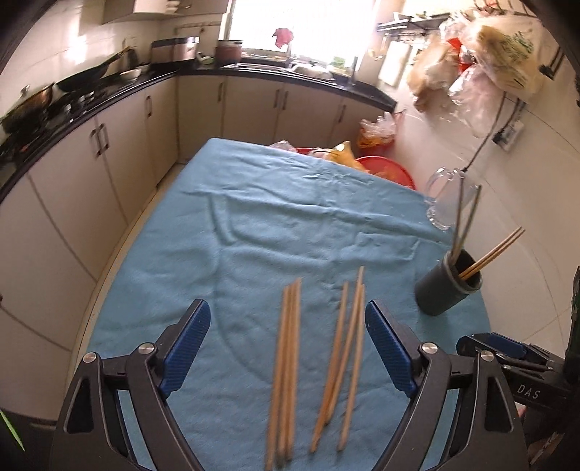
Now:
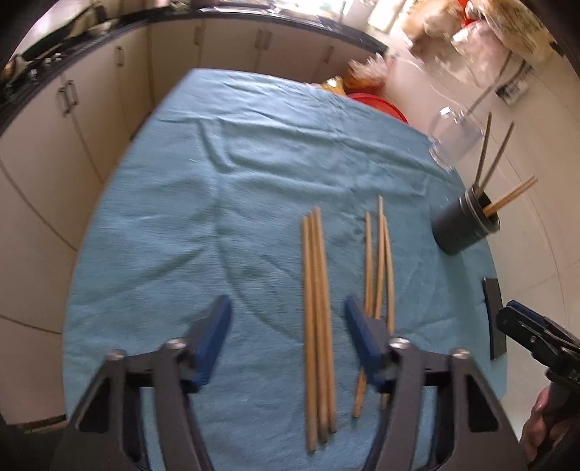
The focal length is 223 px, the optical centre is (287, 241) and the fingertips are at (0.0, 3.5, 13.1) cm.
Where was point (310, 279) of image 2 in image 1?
[283, 337]
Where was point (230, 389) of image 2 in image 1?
[207, 410]
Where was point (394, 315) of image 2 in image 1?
[360, 371]
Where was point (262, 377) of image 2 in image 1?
[235, 405]
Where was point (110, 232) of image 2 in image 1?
[132, 281]
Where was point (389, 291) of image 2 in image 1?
[356, 350]
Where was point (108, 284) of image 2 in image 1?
[127, 321]
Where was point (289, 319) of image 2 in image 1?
[263, 366]
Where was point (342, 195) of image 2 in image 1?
[324, 266]
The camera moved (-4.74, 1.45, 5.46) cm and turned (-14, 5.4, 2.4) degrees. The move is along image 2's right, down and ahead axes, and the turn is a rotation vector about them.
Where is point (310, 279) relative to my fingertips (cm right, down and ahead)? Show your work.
Same point in image 1: (283, 337)
Lens distortion: small
With the camera's turn undone = (283, 337) rotated by (14, -5.4, -2.4) degrees = (265, 278)
Parallax in x = 265 - 310 = -45 px
Pixels from centre = 265 - 287 = -22 px
Depth = (focal length * move right - pixels from centre * move ahead) / parallax = (223 * (-4.74) - (-22) * 5.46) / (-45) = (-1057.02 - (-120.12)) / (-45) = -936.9 / (-45) = 20.8 cm
Right of the camera = (x - centre x) * depth / focal length = (310 - 287) * 20.8 / 223 = 2.1 cm
Down from the camera = (y - centre y) * depth / focal length = (279 - 241) * 20.8 / 223 = 3.5 cm
Offset = (right, down, depth) - fingertips = (2.1, 3.5, 20.8) - (0.0, 3.5, 13.1) = (2.1, 0.0, 7.7) cm
If I closed now, would that point be between the fingertips? no
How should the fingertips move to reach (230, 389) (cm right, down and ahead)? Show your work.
Same point in image 1: (207, 410)
Lens distortion: too large to triangulate
Depth by eye ~ 14.9 cm
Right of the camera ~ -4.7 cm
Down from the camera ~ 12.1 cm
Offset = (right, down, depth) - fingertips = (-4.7, 12.1, 14.9) - (0.0, 3.5, 13.1) = (-4.7, 8.6, 1.8) cm
If I closed now, would that point be between the fingertips? no
